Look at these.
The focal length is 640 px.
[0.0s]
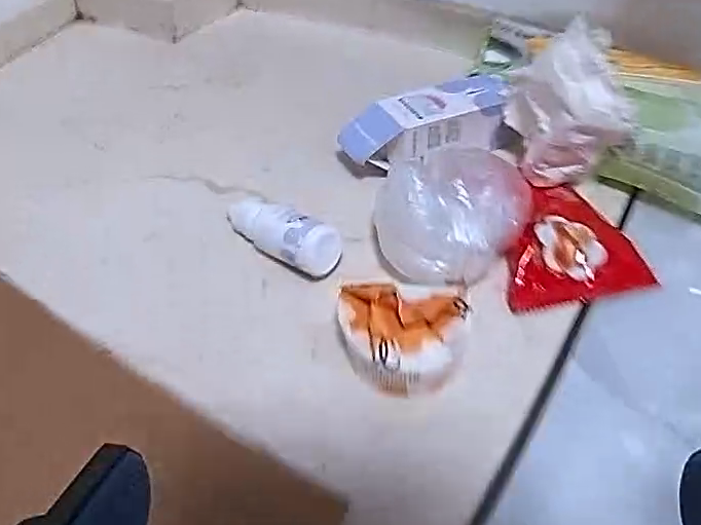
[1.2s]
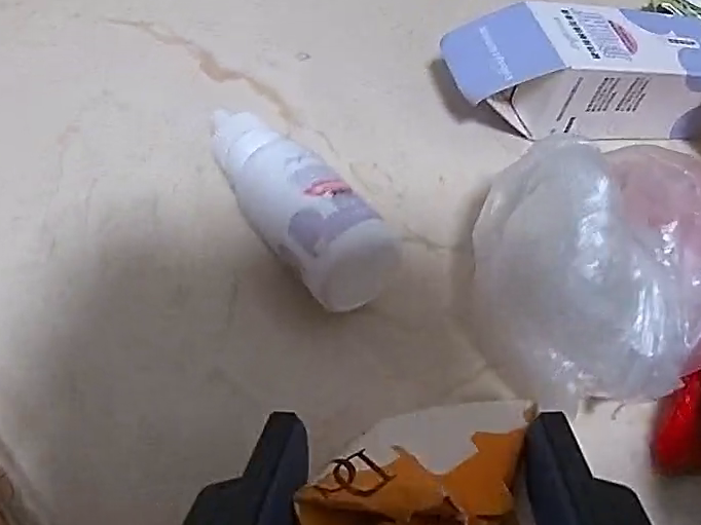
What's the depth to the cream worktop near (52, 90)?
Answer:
~18.1 centimeters
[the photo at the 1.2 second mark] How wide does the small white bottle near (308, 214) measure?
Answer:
~2.4 centimeters
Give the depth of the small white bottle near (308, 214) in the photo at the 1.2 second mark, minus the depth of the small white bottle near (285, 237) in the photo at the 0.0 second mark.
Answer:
-15.4 centimeters
